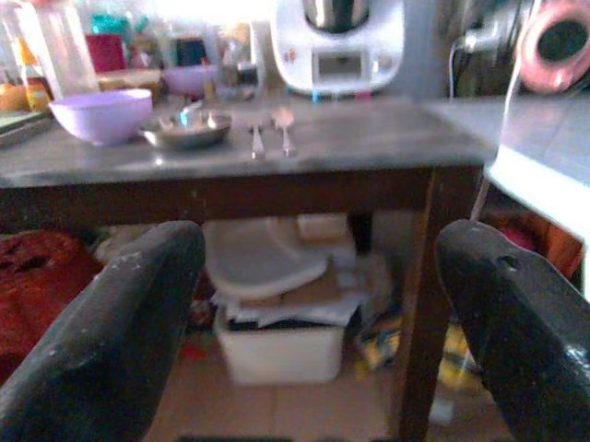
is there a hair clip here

Nope

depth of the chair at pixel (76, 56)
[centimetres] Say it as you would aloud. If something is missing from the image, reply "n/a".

n/a

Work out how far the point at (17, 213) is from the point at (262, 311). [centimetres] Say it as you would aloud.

Fifty-three centimetres

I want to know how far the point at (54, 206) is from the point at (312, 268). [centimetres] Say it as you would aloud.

Fifty-four centimetres

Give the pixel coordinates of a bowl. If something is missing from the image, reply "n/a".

(100, 113)

